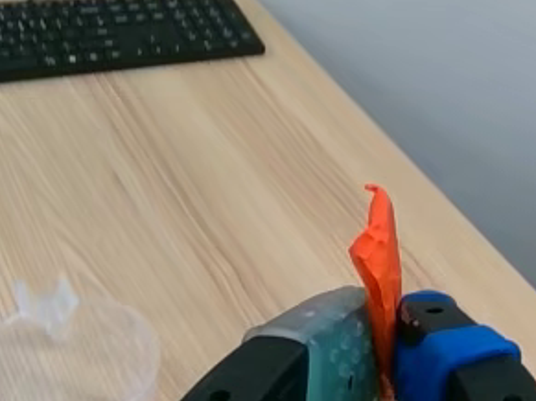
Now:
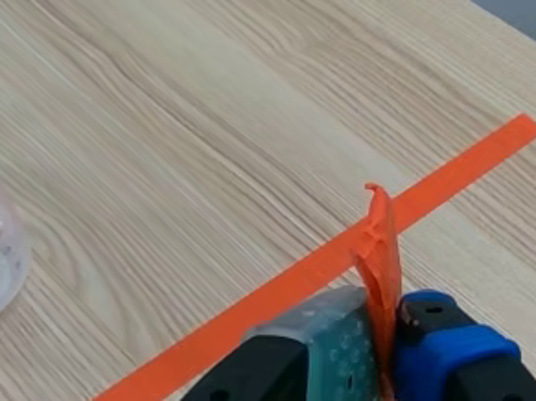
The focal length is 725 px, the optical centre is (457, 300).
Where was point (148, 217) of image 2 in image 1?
out of view
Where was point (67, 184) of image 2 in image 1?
[187, 378]
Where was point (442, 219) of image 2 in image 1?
out of view
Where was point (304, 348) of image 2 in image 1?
on the gripper
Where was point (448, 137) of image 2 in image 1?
hidden
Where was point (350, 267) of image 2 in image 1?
out of view
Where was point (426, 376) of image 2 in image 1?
on the gripper
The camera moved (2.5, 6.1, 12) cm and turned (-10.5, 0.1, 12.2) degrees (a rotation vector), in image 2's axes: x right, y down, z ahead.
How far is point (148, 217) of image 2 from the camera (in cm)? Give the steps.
Same point in image 1: out of view, so can't triangulate
Depth by eye ≈ 36.2 cm
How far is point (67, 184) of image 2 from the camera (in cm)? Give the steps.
Same point in image 1: (187, 378)
Lens distortion: small
Corrected for the turn = (187, 378) rotated by (10.5, -0.1, -12.2) degrees = (197, 301)
Disparity in x = 197 − 67 = 130 px
Pixels from centre = 197 − 457 = -260 px
Depth = (focal length × move right − pixels from centre × move ahead) ÷ disparity = (725 × 2.5 − (-260) × 12) ÷ 130 = (1812.5 − (-3120)) ÷ 130 = 4932.5 ÷ 130 = 37.9 cm
